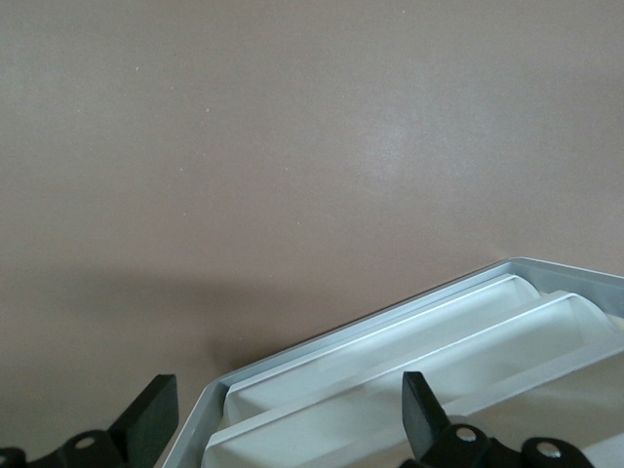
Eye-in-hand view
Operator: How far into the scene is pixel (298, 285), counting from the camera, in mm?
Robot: 318 millimetres
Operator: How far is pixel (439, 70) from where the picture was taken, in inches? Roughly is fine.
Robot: 12 inches
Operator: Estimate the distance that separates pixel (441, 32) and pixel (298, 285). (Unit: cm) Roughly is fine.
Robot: 24 centimetres
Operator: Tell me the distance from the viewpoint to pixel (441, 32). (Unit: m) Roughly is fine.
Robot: 0.30 metres
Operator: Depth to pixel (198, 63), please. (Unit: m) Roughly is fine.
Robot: 0.30 metres
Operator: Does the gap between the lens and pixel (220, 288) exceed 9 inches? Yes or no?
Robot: yes
